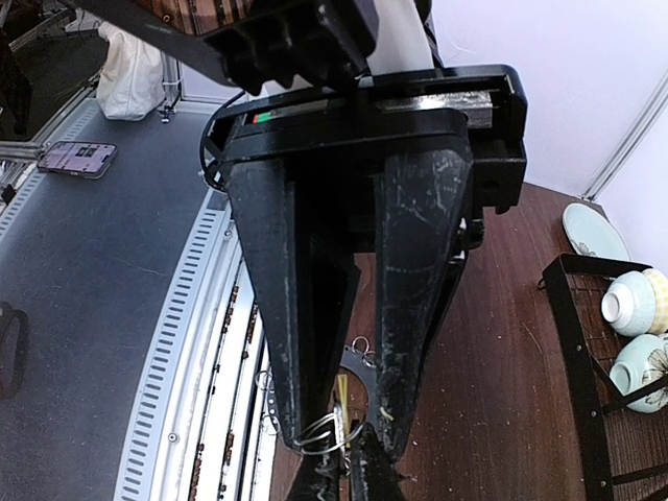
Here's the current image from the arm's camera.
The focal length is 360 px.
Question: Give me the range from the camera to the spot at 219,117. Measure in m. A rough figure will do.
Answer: 0.11 metres.

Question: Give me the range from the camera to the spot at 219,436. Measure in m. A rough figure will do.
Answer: 0.32 metres.

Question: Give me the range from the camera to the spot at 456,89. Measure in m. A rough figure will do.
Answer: 0.09 metres.

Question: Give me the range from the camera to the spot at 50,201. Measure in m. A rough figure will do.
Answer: 0.45 metres.

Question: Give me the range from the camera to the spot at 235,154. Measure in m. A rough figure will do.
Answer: 0.10 metres.

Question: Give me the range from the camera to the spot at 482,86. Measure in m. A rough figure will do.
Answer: 0.09 metres.

